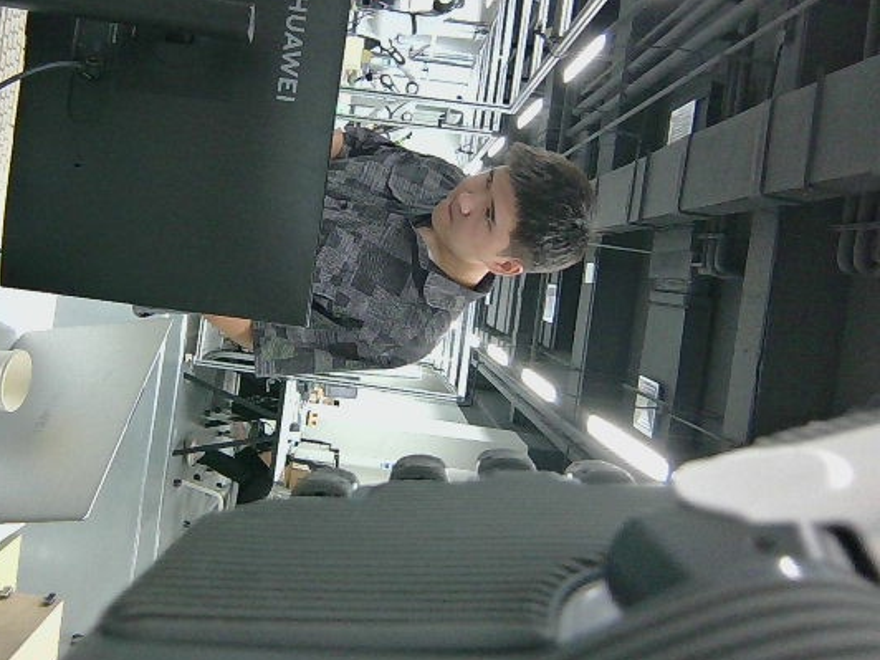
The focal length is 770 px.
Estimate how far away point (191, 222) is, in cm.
76.2
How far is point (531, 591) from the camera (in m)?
0.079
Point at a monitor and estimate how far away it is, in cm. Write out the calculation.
Pixel: (169, 169)
Edges: (28, 63), (334, 101)
Size in pixels = √((334 − 28)² + (101 − 63)²) = 308 px
Physical size ≈ 30.8 cm
Depth = focal length × physical size ÷ size in pixels = 770 × 30.8 ÷ 308 = 77.0 cm
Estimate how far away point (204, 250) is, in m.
0.763
